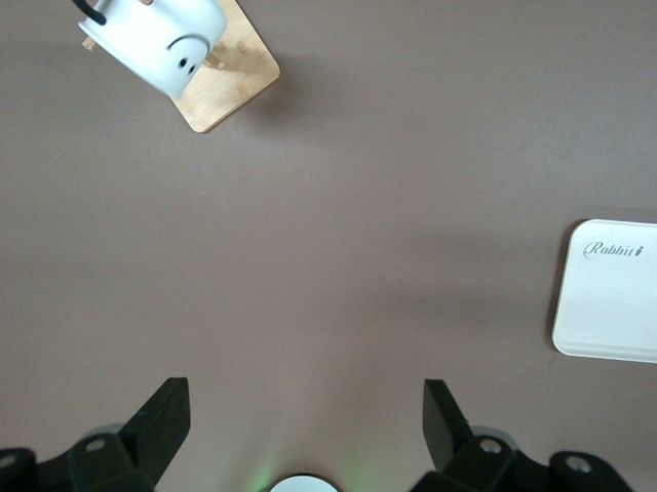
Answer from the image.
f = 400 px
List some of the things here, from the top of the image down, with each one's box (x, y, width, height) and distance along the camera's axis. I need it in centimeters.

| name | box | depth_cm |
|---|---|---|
| white mug | [73, 0, 153, 98] | 32.2 |
| white rectangular box | [552, 219, 105, 144] | 61.9 |

